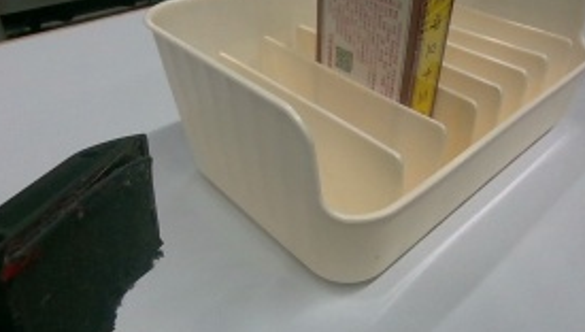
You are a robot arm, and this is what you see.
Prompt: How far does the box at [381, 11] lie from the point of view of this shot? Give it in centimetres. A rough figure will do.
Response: Maybe 19 centimetres.

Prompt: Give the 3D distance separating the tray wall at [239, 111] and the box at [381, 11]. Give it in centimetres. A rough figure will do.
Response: They're about 8 centimetres apart.

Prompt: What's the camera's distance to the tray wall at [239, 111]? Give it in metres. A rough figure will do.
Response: Its depth is about 0.17 metres.

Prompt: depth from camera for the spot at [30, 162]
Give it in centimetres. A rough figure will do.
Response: 28 centimetres or so.

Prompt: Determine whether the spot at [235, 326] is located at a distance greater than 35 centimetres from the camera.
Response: Nope

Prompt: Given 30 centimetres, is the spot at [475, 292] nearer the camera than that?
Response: Yep

